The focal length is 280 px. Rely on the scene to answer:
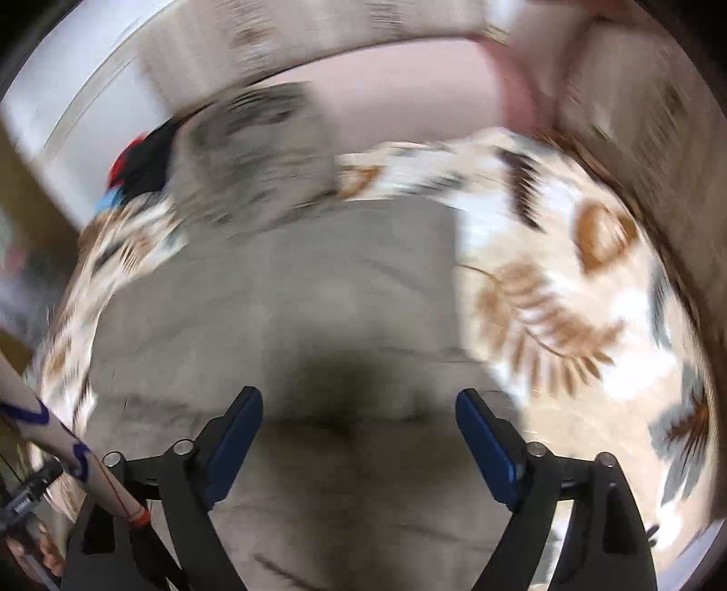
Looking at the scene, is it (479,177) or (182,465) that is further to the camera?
(479,177)

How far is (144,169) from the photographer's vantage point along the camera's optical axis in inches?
20.85

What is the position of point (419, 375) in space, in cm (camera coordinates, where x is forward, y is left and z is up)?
(18.5, -4.2, -4.2)

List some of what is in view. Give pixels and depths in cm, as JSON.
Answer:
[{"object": "hood", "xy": [255, 154], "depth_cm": 32.6}, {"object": "coat", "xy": [282, 291], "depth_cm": 25.9}, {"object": "leaf blanket", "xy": [567, 291], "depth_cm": 21.6}]

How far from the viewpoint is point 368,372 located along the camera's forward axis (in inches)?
7.75

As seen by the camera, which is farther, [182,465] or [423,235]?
[423,235]

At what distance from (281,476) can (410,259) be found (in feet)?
0.657

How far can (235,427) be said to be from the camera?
0.086 meters

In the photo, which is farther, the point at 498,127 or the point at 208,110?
the point at 498,127

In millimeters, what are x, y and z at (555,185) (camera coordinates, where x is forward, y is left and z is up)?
(287, -273, 178)

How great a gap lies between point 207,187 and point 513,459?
0.421 metres

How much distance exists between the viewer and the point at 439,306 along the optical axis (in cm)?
21.4

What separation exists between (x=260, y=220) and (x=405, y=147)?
0.953ft

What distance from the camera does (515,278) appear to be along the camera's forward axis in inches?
9.37

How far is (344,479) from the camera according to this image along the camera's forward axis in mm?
152

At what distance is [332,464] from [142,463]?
123mm

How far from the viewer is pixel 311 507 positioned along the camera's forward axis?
143 mm

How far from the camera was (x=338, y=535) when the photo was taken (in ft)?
0.423
